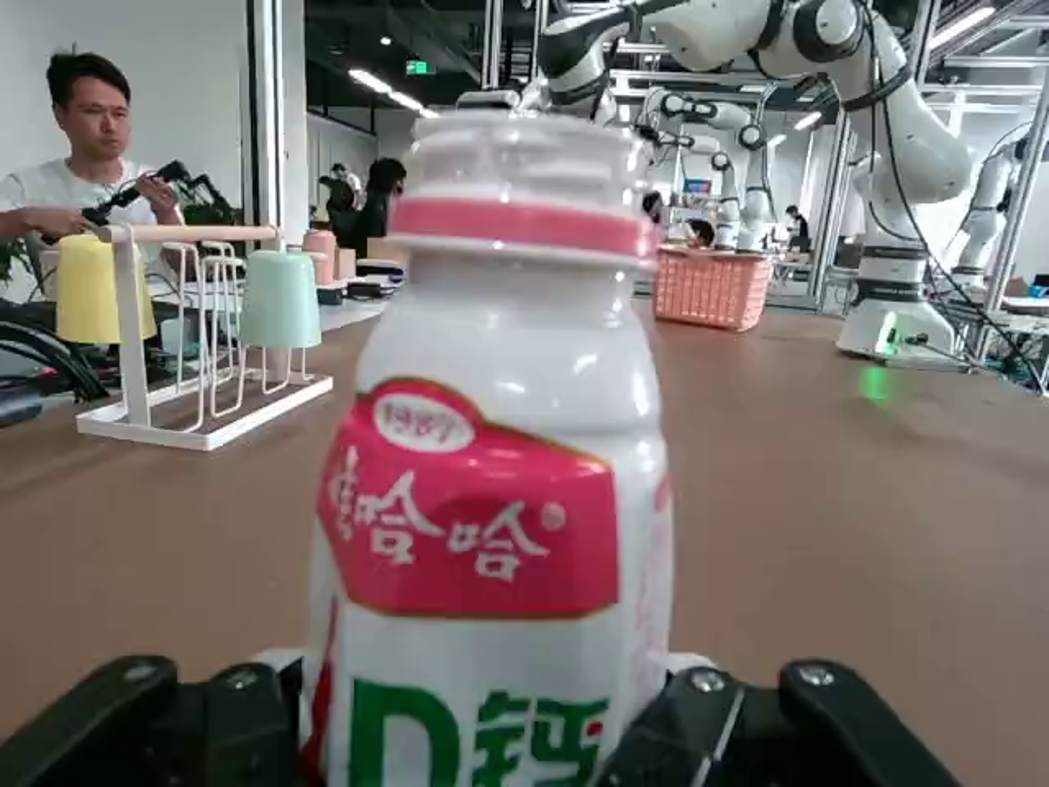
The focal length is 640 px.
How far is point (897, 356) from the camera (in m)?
1.172
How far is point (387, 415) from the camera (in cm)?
8.2
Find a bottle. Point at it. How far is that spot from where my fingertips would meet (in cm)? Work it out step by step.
Where the fingertips would meet: at (494, 609), depth ~ 15.6 cm
Bottle: at (489, 577), depth ~ 7.8 cm
Ahead = object depth - fingertip depth = 7.8 - 15.6 = -7.8 cm
Right of the fingertips ~ 0.4 cm
Down from the fingertips ~ -2.9 cm
Straight-line distance = sqrt(ahead**2 + right**2 + down**2) = sqrt((-7.8)**2 + 0.4**2 + (-2.9)**2) = 8.3 cm
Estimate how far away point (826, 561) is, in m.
0.422
